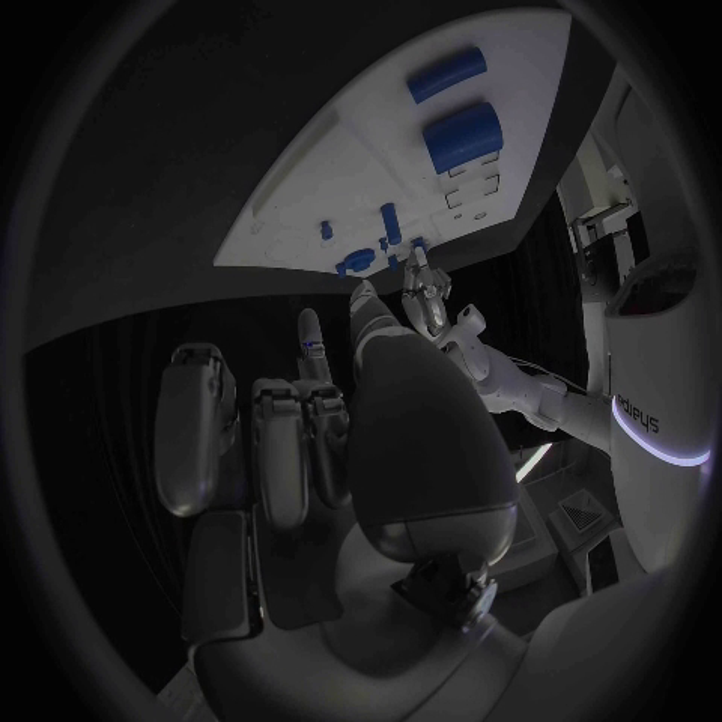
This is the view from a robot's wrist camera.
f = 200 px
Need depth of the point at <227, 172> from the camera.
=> 118 millimeters.
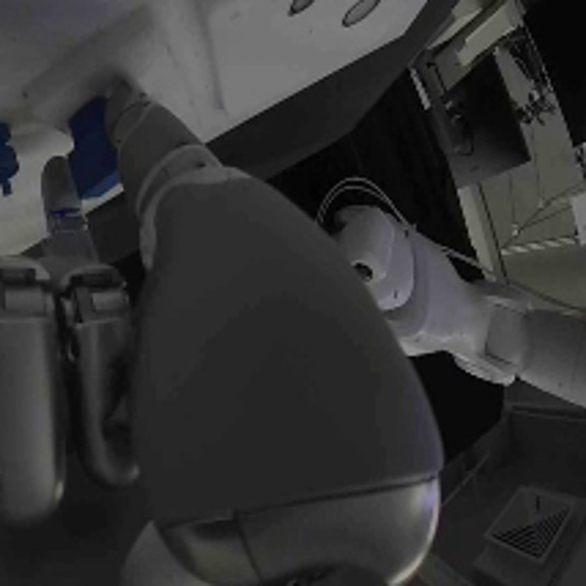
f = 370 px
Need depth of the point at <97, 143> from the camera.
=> 110 millimeters.
